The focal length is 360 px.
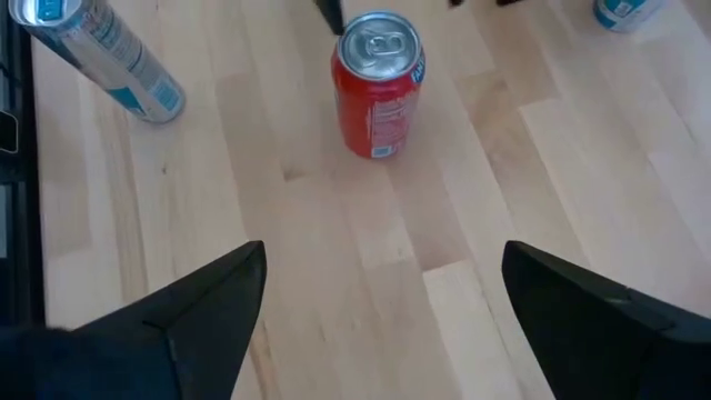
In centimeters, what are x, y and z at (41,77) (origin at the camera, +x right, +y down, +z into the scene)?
(-33.8, -13.2, 38.7)

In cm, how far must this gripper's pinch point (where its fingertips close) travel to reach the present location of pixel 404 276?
21.2

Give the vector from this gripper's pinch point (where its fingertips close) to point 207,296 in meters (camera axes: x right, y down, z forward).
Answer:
(-0.039, 0.000, -0.039)

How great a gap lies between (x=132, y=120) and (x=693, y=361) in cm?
43.0

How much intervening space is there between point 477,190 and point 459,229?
0.133 ft

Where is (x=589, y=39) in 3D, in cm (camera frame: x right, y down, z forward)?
(24.1, -16.4, 36.7)

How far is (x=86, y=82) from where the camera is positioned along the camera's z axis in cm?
38.1

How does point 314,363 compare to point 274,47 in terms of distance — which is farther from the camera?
point 274,47

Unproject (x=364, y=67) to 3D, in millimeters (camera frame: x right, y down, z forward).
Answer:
(7, -85, 232)

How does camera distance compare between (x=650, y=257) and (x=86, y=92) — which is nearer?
(x=650, y=257)

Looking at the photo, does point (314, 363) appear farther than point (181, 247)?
No

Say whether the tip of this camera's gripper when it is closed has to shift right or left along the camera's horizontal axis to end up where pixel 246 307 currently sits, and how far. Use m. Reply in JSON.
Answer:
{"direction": "left", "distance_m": 0.036}

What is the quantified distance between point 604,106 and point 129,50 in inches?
16.77

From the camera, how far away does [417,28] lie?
1.245 feet

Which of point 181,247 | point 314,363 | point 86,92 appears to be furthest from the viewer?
point 86,92

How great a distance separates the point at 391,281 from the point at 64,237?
308 millimetres

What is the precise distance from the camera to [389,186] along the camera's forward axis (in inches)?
13.18

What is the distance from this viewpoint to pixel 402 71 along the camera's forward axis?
231 mm

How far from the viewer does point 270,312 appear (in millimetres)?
310

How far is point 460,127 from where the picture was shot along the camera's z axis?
34.8 centimetres

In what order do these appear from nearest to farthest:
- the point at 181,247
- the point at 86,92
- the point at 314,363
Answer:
the point at 314,363
the point at 181,247
the point at 86,92

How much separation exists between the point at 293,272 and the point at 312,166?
0.100 m

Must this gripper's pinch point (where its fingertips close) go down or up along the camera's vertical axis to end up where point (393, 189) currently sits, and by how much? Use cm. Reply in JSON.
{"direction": "up", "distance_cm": 2.8}

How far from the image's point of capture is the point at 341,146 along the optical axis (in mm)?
347

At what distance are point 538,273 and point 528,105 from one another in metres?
0.309

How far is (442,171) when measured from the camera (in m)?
0.336

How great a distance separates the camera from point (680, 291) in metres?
0.299
